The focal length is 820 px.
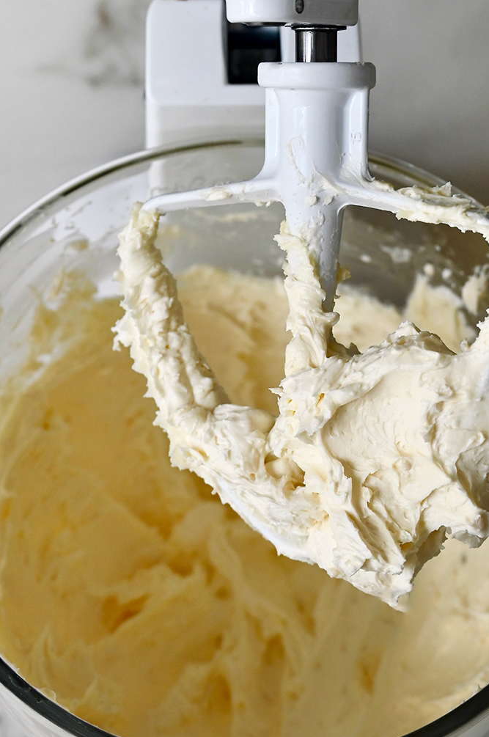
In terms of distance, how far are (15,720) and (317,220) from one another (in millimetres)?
357

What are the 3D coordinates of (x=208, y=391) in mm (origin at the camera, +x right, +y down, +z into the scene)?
(-20, 13, 461)

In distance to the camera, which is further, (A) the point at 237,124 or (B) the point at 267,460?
(A) the point at 237,124

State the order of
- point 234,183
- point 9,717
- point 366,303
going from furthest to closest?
point 366,303 > point 9,717 > point 234,183

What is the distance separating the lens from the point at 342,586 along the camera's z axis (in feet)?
2.06

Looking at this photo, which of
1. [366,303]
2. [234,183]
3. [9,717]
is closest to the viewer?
[234,183]

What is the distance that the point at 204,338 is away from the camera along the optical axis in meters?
0.70

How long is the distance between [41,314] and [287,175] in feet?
1.08

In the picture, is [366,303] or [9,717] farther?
[366,303]

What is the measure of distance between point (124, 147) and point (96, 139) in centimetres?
3

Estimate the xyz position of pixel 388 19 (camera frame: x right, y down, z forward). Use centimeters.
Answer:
(13, -32, 77)

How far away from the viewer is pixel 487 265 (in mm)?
653

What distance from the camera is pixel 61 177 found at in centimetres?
77

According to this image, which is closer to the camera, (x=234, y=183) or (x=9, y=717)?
(x=234, y=183)

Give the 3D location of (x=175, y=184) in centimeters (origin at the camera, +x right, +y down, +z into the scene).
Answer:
(-5, -14, 65)

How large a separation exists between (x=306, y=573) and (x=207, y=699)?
4.7 inches

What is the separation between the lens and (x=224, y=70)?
0.61 metres

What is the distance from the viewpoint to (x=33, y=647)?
562 mm

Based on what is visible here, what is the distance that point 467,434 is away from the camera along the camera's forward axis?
38 cm

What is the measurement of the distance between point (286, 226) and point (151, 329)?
103 mm

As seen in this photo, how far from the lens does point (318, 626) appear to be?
0.62 meters

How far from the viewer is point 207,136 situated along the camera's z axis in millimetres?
628

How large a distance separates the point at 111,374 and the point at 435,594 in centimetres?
30
